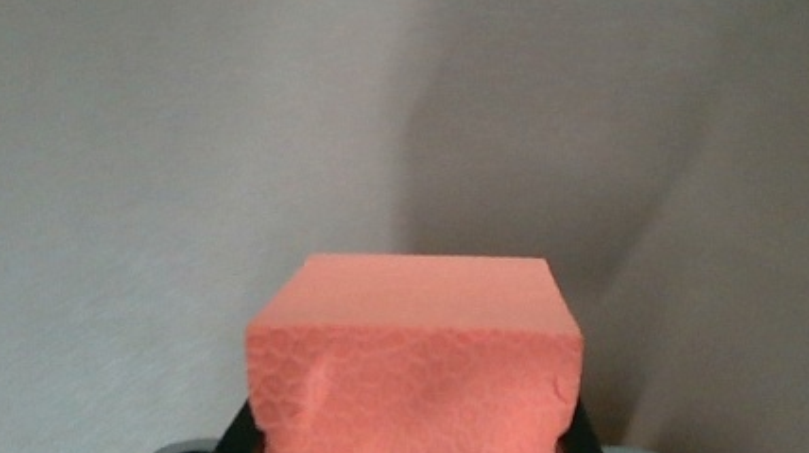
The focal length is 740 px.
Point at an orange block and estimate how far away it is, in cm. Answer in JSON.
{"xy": [414, 380], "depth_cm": 12.5}
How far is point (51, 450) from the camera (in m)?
0.233
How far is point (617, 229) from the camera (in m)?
0.232
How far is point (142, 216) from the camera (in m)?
0.223
